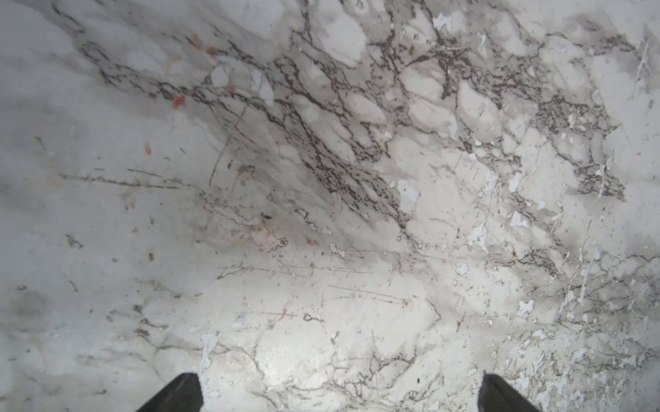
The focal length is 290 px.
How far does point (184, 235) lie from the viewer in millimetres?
122

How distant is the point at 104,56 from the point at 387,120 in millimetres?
120

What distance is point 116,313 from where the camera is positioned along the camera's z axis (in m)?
0.115

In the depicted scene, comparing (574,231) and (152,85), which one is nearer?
(152,85)

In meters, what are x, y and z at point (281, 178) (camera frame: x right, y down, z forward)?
(-0.022, -0.011, 0.134)

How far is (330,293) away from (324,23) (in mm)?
121

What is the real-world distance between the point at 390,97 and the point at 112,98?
0.120 meters

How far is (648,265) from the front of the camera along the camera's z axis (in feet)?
0.791

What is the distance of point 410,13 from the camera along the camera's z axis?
0.496ft

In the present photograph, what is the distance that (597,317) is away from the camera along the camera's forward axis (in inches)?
8.74

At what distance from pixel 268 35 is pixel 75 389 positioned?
157 millimetres

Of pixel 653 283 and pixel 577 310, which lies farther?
pixel 653 283

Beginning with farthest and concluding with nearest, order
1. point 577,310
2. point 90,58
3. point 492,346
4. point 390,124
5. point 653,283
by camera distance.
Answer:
point 653,283
point 577,310
point 492,346
point 390,124
point 90,58

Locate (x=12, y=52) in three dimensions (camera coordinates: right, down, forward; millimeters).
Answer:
(-107, -48, 102)

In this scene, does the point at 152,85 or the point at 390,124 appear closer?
the point at 152,85

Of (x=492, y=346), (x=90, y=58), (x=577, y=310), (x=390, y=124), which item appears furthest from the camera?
(x=577, y=310)

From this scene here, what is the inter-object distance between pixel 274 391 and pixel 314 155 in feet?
0.363

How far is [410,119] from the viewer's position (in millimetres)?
155

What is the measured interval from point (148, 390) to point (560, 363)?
274 millimetres

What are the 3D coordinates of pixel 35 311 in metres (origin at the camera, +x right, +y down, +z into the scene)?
(-0.109, 0.037, 0.106)

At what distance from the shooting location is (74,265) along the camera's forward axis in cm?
11.0

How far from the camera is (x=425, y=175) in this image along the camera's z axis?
0.525 feet

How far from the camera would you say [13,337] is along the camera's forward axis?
104 mm
